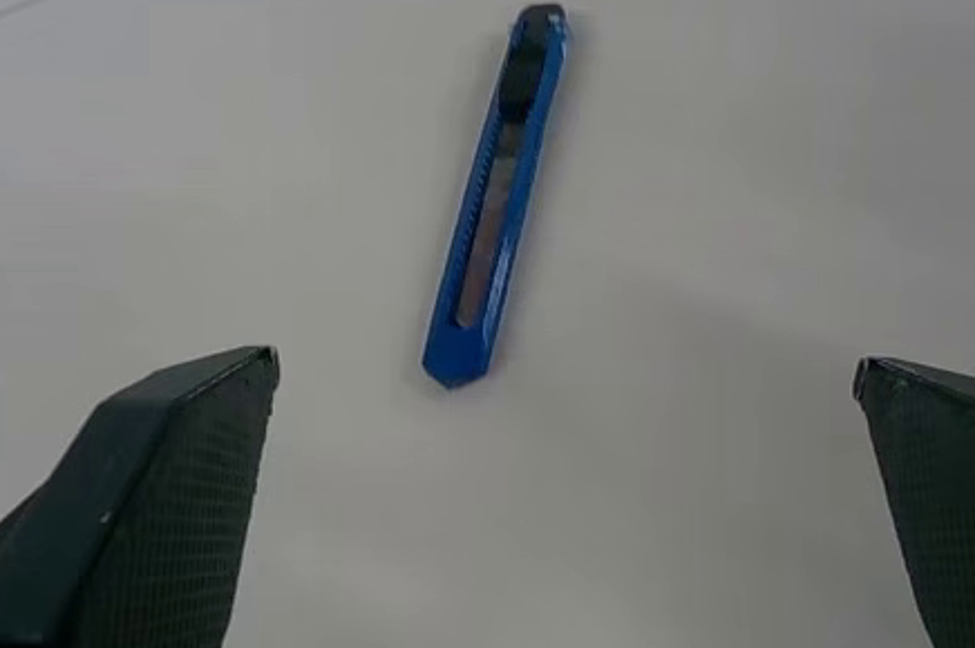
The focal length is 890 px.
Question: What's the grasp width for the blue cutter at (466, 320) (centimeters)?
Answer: 1.4 centimeters

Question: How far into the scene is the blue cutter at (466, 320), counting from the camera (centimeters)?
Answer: I'd estimate 18.8 centimeters.

